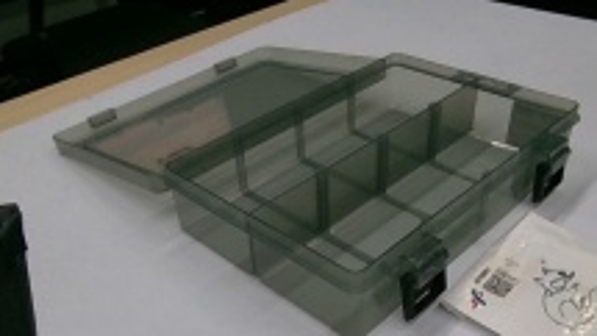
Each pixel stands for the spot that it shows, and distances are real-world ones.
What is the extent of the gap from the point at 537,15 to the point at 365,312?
45.3cm

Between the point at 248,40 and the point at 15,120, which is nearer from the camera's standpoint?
the point at 15,120

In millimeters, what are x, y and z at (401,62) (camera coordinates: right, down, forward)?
(69, -70, 417)

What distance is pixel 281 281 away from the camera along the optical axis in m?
0.275

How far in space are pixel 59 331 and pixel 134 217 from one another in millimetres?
89

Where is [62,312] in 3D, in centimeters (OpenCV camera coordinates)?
(-11.0, 6.7, 27.4)

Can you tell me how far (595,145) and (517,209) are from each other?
9.4 centimetres

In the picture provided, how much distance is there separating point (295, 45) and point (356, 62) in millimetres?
80

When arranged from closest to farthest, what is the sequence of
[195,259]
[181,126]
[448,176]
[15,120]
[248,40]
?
[195,259], [448,176], [181,126], [15,120], [248,40]

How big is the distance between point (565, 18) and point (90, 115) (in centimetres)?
44.1

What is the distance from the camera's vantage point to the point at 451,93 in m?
0.365

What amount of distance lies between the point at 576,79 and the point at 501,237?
218 millimetres

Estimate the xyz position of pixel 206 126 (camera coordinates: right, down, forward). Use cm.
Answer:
(-6.4, -2.8, 42.2)

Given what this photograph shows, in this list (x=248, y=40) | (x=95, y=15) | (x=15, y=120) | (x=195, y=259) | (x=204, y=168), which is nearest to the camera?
(x=195, y=259)

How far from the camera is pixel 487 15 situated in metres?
0.603

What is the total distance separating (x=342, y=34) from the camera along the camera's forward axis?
575 millimetres

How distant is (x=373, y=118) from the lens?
0.424 metres

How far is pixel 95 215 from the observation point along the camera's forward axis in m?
0.342

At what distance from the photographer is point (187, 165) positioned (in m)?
0.317

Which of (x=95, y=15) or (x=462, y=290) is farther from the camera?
(x=95, y=15)

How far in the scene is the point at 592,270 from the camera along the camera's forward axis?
27.3 centimetres

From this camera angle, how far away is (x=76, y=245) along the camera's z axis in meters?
0.318

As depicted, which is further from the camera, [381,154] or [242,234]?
[381,154]
